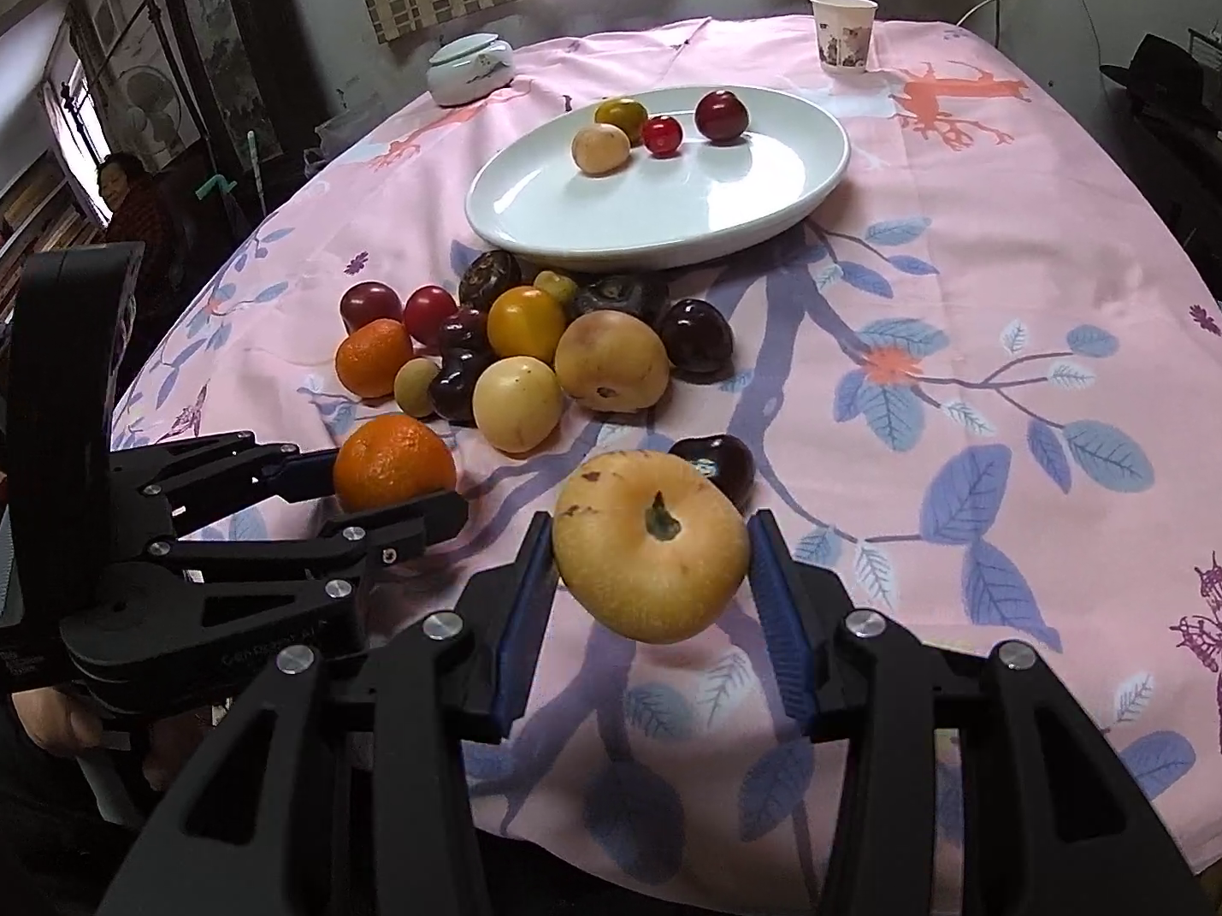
### check: width of the tan oval fruit located at column 652, row 545 < 9 centimetres? (yes/no)
Yes

### Distance, the white oval plate located at column 708, row 202 to the tan oval fruit located at column 652, row 545 (centimetres)? A rough figure will do.
26

